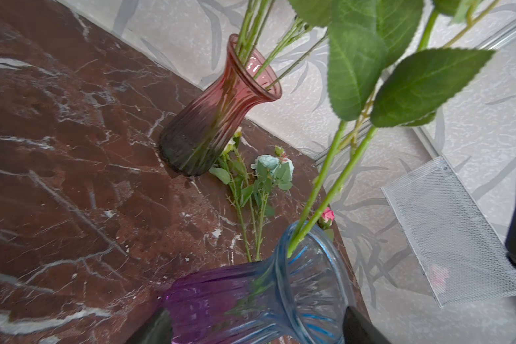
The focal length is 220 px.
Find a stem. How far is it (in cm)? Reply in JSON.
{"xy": [311, 223], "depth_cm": 16.7}
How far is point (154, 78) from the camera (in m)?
0.478
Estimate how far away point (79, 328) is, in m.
0.231
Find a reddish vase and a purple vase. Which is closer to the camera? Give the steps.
Reddish vase: pixel (199, 132), depth ≈ 35.5 cm
Purple vase: pixel (234, 306), depth ≈ 21.0 cm
Compare the depths: 21.0 < 35.5
Closer to the camera: purple vase
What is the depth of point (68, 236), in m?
0.257
